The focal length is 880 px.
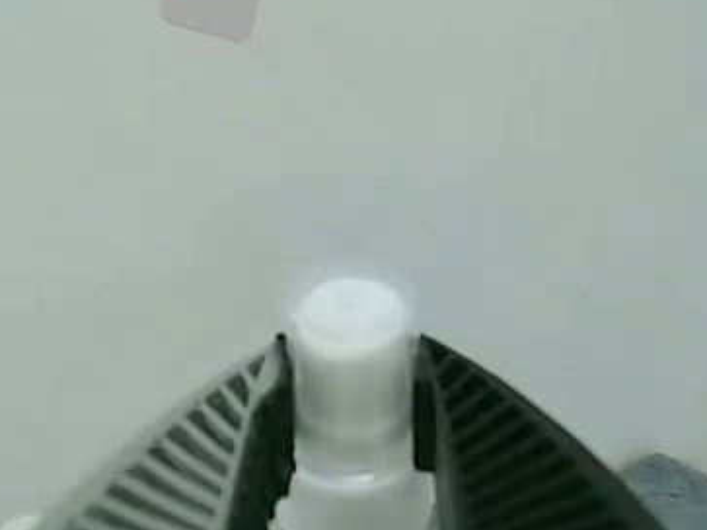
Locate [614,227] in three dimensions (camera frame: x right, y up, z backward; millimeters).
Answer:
(223, 32, -738)

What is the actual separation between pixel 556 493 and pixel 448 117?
1.790ft

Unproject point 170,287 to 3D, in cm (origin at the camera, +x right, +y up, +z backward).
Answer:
(-11.4, -1.4, -55.7)

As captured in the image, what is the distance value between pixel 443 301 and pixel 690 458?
1.153 feet

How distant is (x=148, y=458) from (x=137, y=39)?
0.442 meters

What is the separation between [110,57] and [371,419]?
417 mm

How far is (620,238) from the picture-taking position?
29.38 inches

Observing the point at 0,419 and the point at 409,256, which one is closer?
the point at 0,419

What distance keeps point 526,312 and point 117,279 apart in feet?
1.099

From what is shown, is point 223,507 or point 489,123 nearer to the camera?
point 223,507

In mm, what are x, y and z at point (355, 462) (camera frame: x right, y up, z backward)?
(0, -30, -136)

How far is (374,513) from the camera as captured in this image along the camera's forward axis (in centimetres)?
14.0

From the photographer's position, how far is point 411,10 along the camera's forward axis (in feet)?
1.908

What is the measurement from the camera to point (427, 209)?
63.6 cm

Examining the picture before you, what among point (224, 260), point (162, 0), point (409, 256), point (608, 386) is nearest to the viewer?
point (162, 0)

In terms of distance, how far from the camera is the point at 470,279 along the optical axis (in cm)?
67.5

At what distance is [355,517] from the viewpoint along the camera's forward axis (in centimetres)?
14.1

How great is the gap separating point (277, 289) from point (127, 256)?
10.4 centimetres

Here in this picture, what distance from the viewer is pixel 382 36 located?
57.7 cm

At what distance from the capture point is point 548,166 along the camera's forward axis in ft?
2.232

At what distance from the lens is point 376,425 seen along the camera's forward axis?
0.437ft

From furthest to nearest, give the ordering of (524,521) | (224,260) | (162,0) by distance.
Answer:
(224,260)
(162,0)
(524,521)
